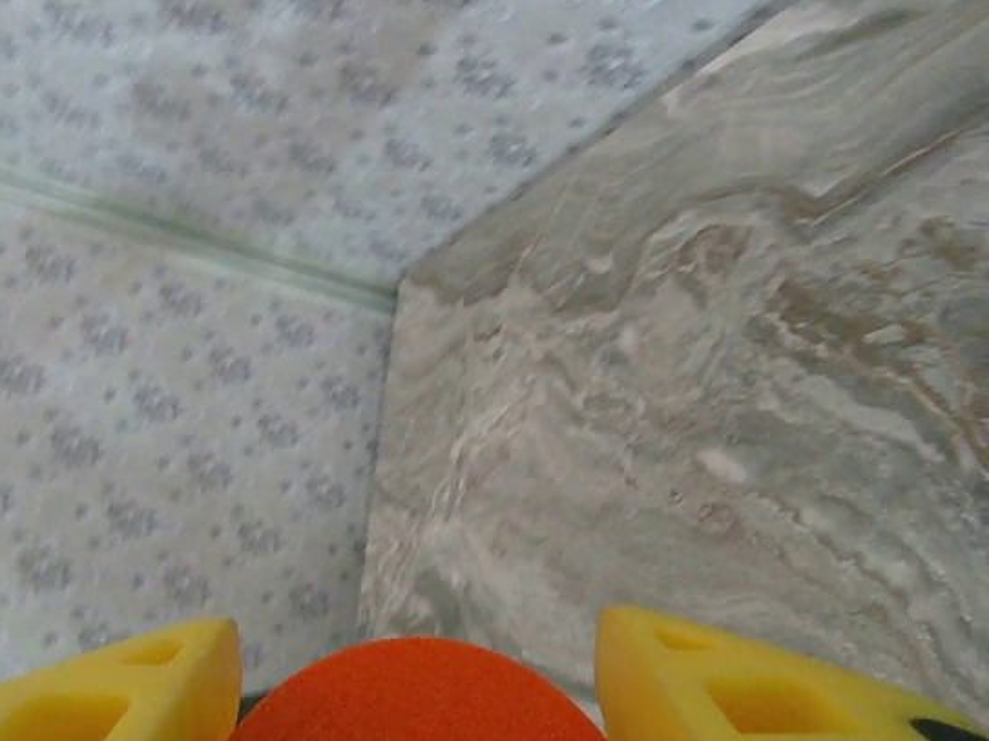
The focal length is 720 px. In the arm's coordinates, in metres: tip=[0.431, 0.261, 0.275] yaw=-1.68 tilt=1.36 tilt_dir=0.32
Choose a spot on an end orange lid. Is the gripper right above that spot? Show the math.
End orange lid: at (402, 723)
Spot straight below the gripper: (415, 646)
Offset right in the image ~ 0.007 m
Offset up in the image ~ -0.011 m
Image right, in the arm's axes = (cos(yaw), sin(yaw)) = (cos(-1.68), sin(-1.68)) = (-0.109, -0.994)
Image up, in the arm's axes = (-sin(yaw), cos(yaw)) = (0.994, -0.109)
Move = offset right * image right + offset up * image up = 0.007 * (-0.109, -0.994) + (-0.011) * (0.994, -0.109) = (-0.012, -0.006) m
Target = tip + move = (0.431, 0.261) + (-0.012, -0.006) = (0.419, 0.255) m
Length of the move = sqrt((-0.012)**2 + (-0.006)**2) = 0.013 m
Lined up (within 0.02 m)? 0.013 < 0.02, so yes
